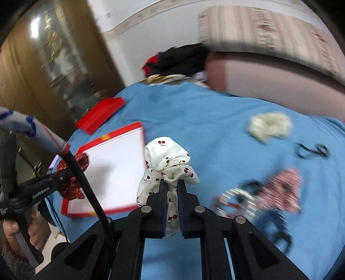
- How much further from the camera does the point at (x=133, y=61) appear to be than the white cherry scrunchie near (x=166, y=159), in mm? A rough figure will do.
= 813
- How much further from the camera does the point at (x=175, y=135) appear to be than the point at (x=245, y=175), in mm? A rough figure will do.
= 132
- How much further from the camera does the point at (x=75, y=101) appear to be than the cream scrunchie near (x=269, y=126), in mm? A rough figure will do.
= 532
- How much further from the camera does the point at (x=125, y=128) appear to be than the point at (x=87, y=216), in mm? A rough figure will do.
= 167
